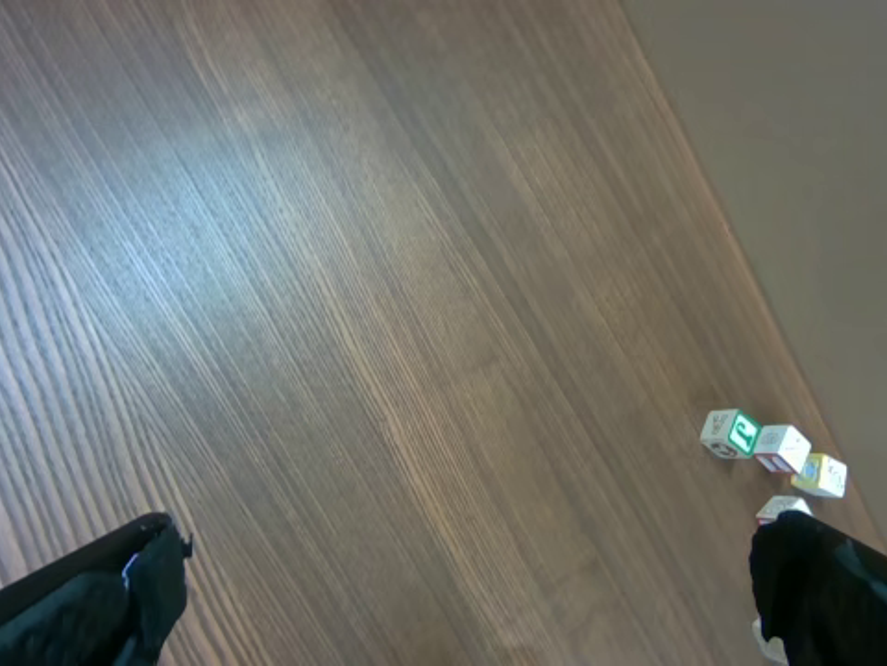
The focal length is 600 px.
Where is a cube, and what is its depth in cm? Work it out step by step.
Location: (729, 428)
Edge pixels: (701, 433), (758, 433)
Span in the image = 758 - 701 = 57 px
Physical span ≈ 4.5 cm
Distance from the camera = focal length · physical span / span in the image = 600 · 4.5 / 57 = 47.4 cm
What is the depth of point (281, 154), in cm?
40.7
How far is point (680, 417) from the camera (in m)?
0.504
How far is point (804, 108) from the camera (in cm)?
47.4
